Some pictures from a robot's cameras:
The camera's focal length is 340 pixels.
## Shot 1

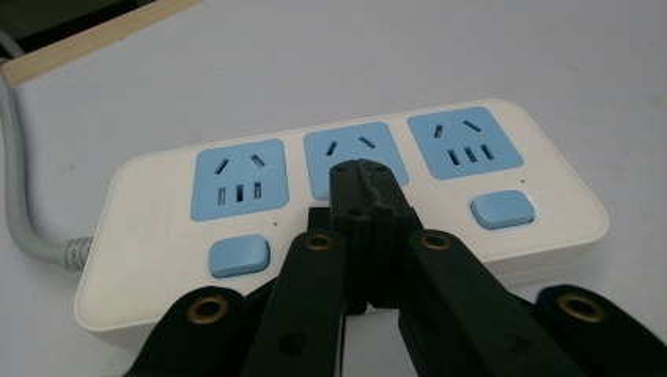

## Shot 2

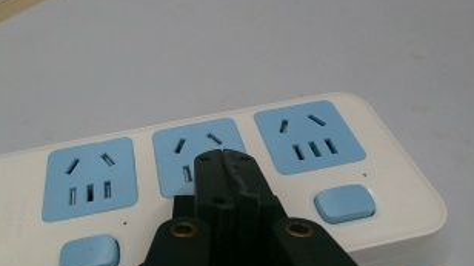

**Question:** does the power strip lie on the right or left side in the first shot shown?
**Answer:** left

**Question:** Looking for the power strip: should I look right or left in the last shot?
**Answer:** left

